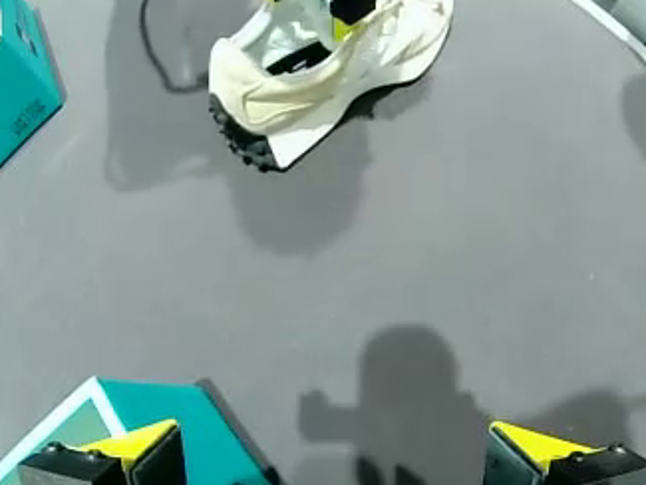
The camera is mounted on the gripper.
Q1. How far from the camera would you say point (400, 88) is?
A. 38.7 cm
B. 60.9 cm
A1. A

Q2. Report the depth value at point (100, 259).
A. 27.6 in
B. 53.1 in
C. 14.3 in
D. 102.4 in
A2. C

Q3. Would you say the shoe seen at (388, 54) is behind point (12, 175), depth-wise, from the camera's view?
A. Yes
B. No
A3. B

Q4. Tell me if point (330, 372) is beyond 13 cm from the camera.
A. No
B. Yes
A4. B

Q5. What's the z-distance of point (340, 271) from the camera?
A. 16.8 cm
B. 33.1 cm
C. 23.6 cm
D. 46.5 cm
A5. B

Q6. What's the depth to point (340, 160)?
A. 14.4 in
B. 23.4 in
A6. A

